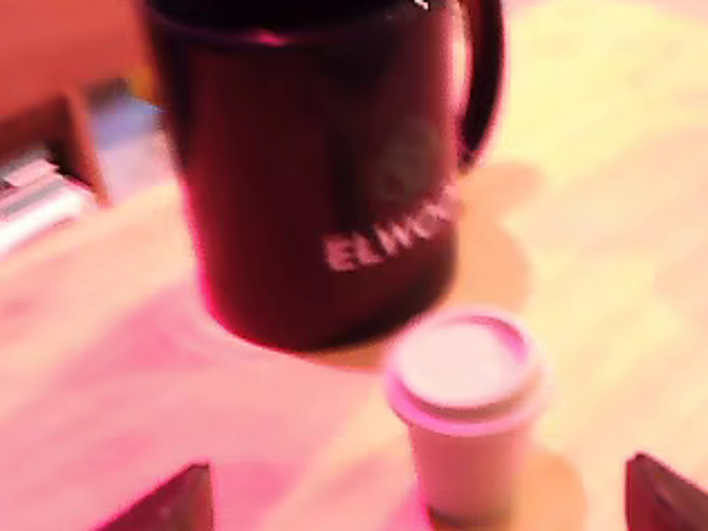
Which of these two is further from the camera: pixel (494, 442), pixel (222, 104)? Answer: Pixel (222, 104)
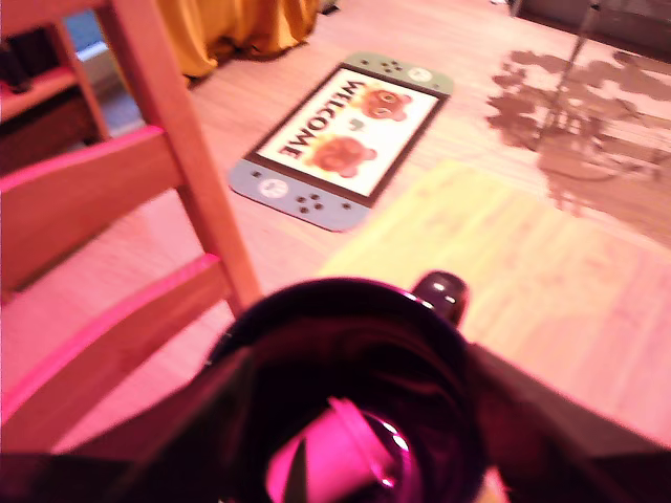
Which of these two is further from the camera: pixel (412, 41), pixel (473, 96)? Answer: Pixel (412, 41)
